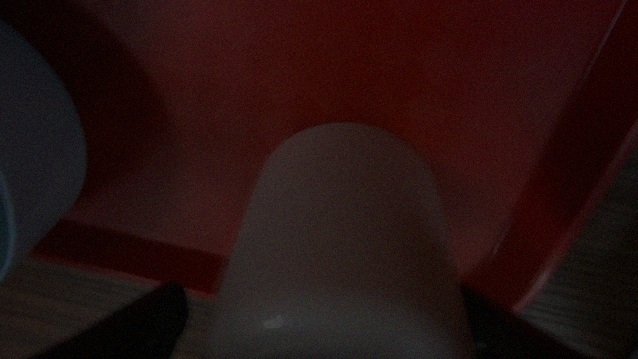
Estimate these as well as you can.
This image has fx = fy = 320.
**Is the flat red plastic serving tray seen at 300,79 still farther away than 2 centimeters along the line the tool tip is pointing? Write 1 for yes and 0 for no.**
1

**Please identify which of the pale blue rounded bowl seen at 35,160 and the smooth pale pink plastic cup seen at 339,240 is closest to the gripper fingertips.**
The smooth pale pink plastic cup.

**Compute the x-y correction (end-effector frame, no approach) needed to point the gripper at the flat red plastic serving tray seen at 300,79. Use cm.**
Left by 0.6 centimeters, up by 5.5 centimeters.

